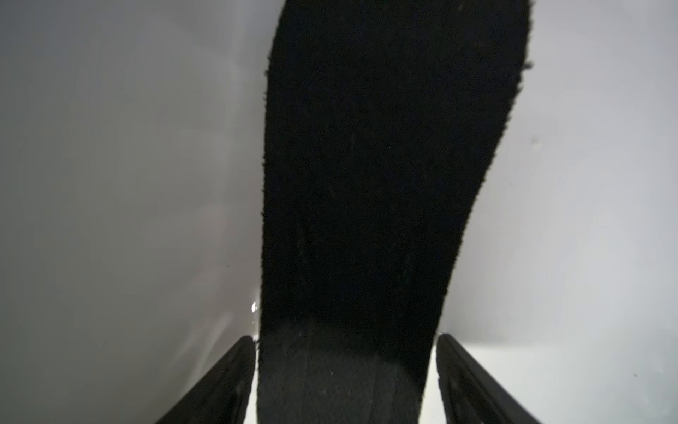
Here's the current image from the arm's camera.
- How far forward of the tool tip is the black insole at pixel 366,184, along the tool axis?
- 15 mm
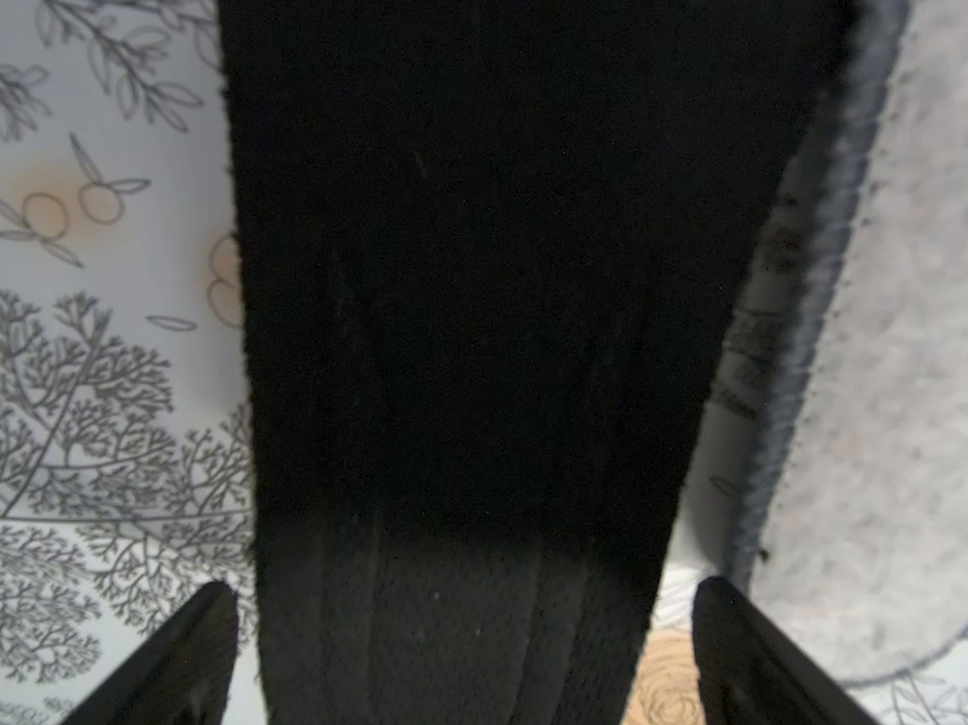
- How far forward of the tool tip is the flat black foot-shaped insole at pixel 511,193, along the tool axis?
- 10 mm
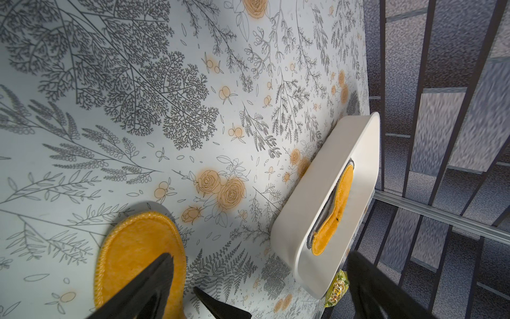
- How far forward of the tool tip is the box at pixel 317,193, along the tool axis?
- 176 mm
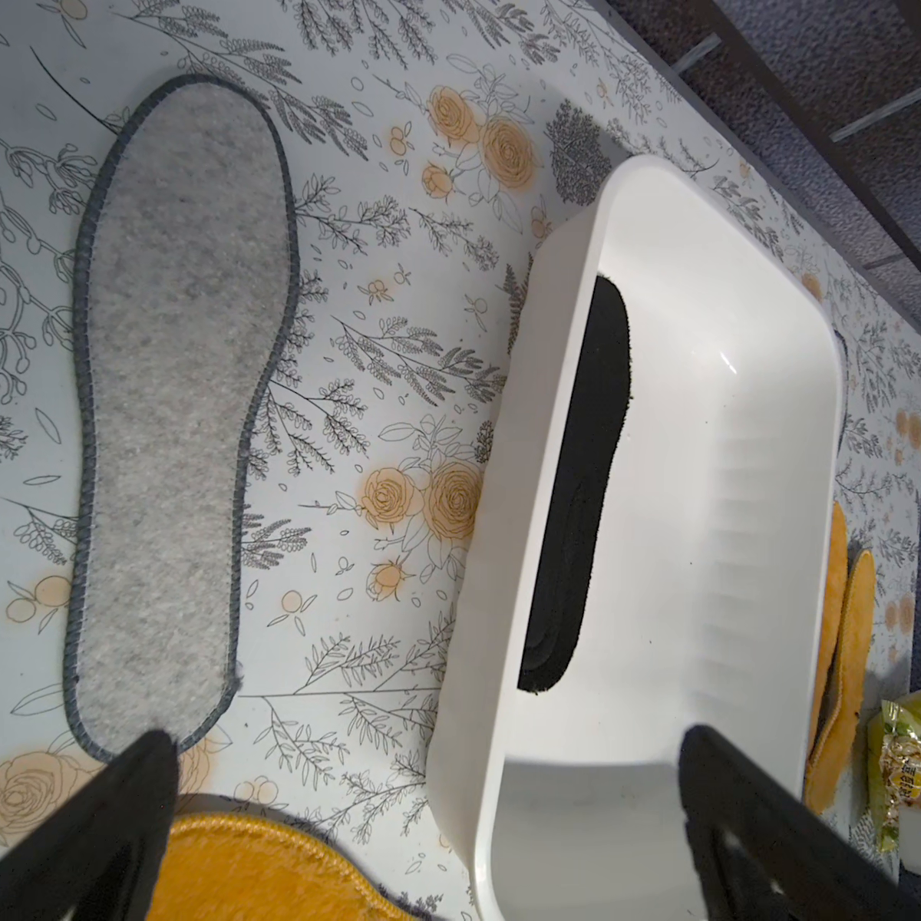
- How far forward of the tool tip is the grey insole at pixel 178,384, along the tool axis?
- 141 mm
